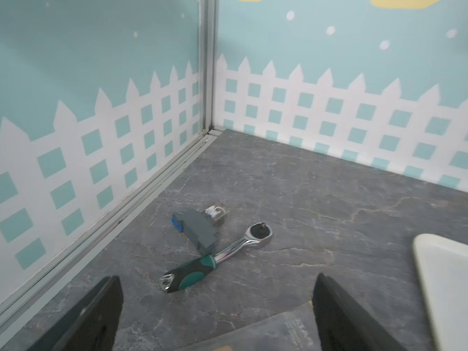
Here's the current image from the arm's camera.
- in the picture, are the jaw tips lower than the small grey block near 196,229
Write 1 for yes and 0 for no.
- 1
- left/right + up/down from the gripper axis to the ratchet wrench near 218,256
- Right: 0.4 centimetres and down: 13.6 centimetres
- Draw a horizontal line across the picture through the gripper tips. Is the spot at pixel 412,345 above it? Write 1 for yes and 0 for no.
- 0
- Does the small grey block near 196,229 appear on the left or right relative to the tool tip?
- Left
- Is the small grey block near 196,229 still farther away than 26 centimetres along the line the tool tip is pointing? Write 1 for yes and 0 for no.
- 0
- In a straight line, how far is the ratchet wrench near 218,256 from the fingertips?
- About 19.3 centimetres
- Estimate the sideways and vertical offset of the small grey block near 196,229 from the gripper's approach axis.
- Left: 2.3 centimetres and down: 12.1 centimetres
